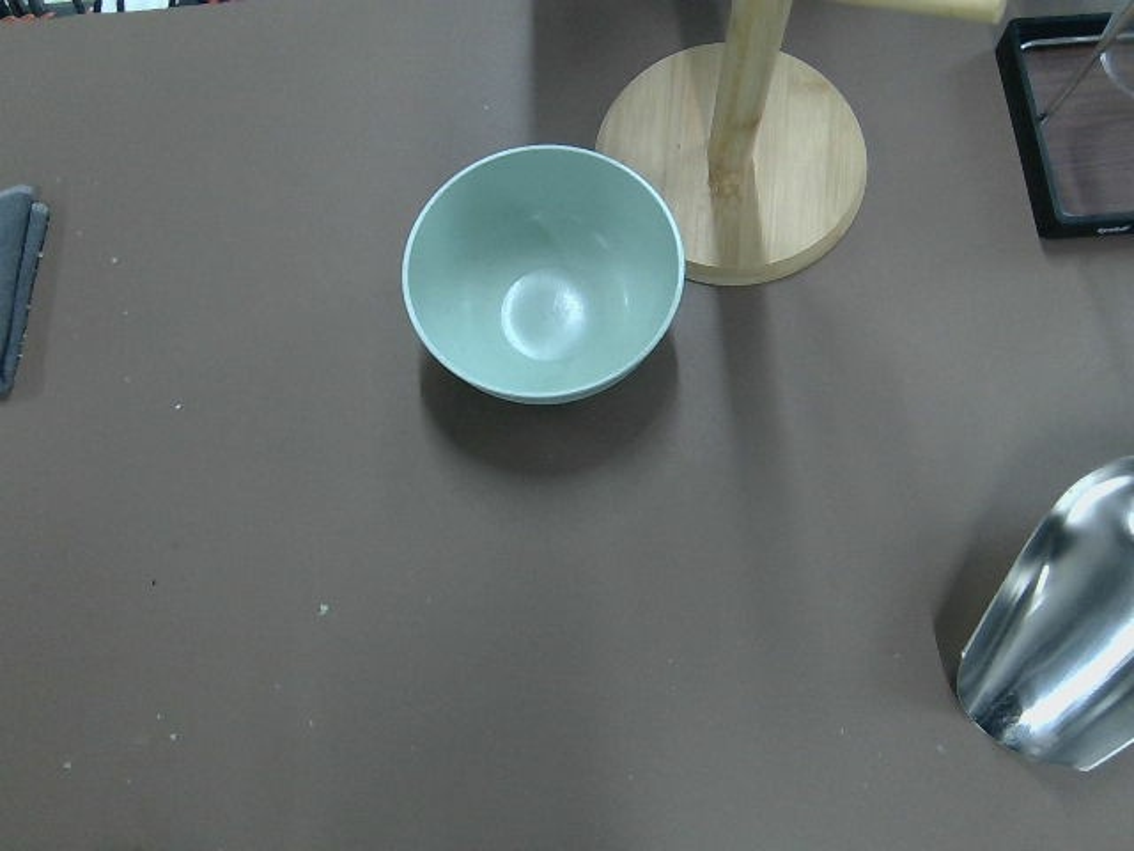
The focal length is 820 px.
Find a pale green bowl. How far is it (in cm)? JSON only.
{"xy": [544, 261], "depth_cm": 43.6}
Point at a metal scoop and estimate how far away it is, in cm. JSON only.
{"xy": [1046, 678], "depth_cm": 35.7}
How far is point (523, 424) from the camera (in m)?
0.42
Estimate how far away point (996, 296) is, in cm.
43.0
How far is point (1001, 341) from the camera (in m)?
0.42
